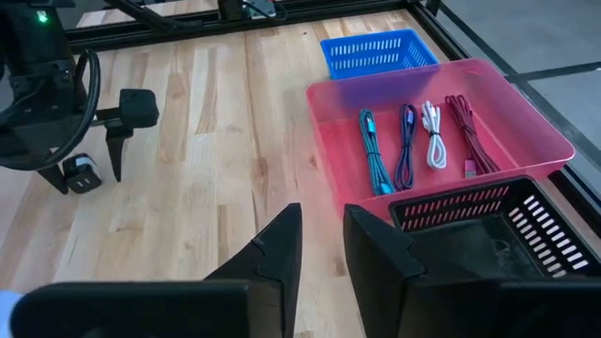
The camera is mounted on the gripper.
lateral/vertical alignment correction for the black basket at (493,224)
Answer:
20.3 cm right, then 12.0 cm down
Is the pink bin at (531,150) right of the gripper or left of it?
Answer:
right
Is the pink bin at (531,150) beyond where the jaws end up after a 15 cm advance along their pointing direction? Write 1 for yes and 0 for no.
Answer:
1
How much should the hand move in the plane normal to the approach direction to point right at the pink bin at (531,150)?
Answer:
26.5 cm right, then 5.1 cm down
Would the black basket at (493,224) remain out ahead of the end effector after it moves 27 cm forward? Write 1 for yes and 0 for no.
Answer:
0
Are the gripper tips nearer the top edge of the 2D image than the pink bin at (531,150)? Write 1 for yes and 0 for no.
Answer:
0
